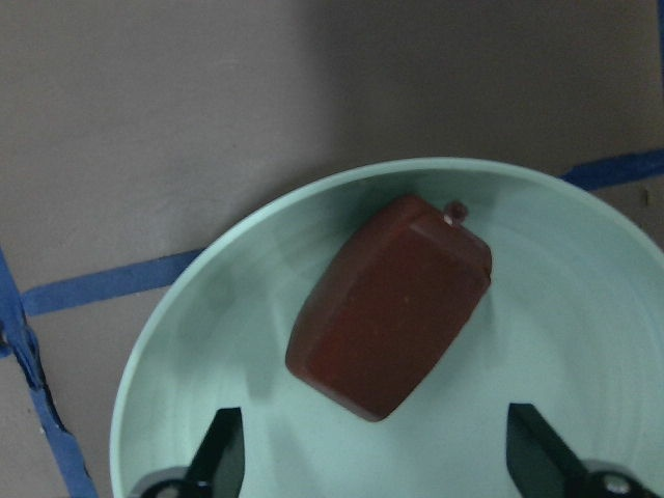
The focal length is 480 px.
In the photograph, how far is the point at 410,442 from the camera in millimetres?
178

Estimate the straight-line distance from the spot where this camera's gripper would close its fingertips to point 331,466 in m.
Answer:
0.031

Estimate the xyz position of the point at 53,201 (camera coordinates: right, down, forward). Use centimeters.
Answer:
(-9.0, -1.6, 15.5)

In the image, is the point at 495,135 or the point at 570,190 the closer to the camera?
the point at 570,190

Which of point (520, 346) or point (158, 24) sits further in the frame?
point (520, 346)

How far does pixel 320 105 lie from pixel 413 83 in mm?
31

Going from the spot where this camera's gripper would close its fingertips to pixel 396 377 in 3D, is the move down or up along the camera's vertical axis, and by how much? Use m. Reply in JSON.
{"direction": "up", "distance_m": 0.022}

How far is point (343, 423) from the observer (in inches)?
6.86

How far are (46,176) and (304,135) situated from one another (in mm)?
83

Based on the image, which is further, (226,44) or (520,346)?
(520,346)

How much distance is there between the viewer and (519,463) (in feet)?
0.464

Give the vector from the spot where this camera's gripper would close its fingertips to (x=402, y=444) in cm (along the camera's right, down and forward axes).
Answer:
(1.2, 1.4, 1.8)

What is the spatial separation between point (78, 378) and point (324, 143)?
118mm

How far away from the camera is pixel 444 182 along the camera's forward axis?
0.142 meters

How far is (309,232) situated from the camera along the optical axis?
14.9 centimetres

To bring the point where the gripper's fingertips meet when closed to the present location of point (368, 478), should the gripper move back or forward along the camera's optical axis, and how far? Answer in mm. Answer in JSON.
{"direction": "forward", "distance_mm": 20}

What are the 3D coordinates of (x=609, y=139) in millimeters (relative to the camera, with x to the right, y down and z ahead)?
(93, -38, 162)

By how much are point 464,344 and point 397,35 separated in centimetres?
10.6

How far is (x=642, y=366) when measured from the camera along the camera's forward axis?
168mm

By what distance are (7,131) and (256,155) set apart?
0.077m

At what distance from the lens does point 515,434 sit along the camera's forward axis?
0.144 metres

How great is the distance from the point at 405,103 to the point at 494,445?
0.129 metres

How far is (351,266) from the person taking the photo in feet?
0.450

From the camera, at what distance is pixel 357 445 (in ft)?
0.579

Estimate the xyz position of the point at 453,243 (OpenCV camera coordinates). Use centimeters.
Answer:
(3.2, -0.2, 12.9)
